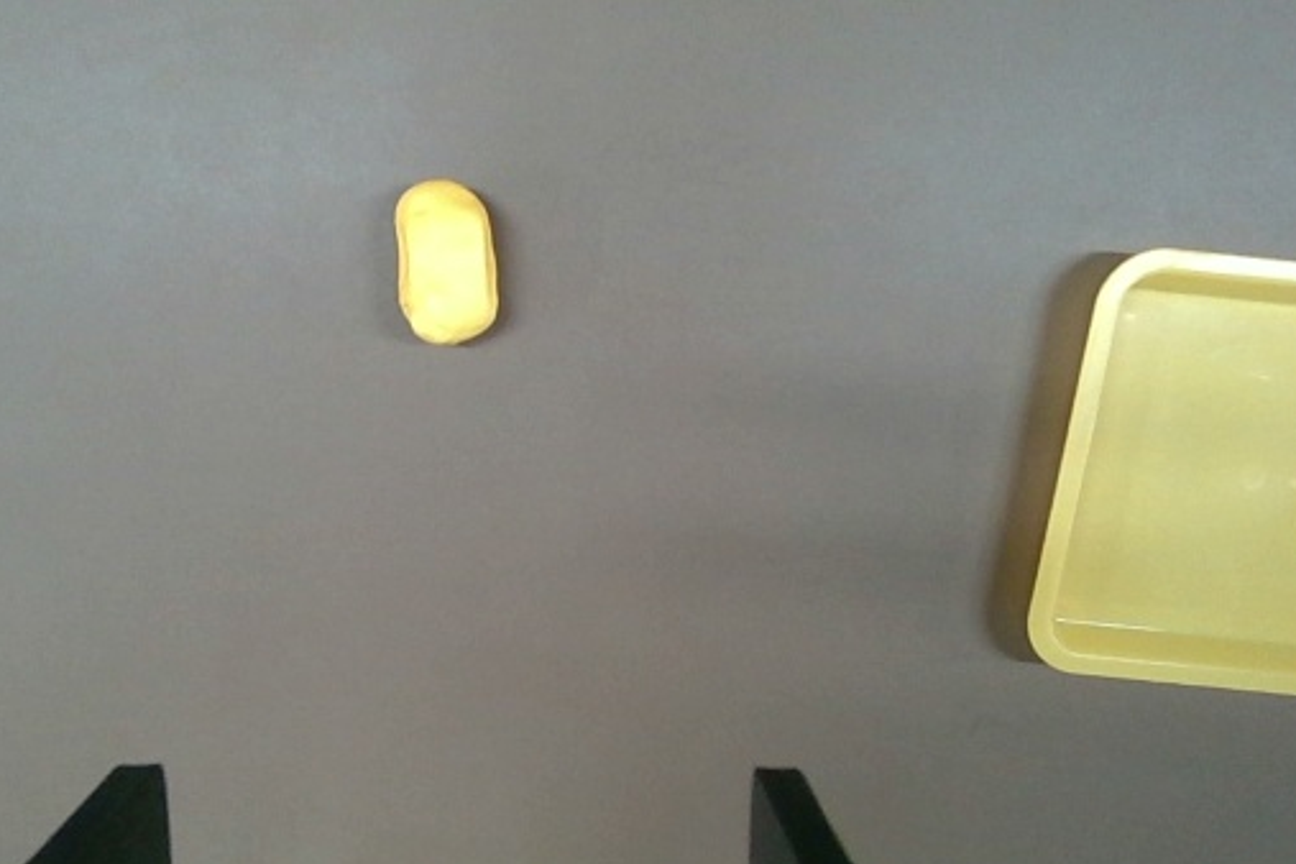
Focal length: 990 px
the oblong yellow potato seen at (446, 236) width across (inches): 2
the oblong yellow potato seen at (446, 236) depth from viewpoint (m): 0.54
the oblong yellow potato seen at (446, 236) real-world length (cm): 9
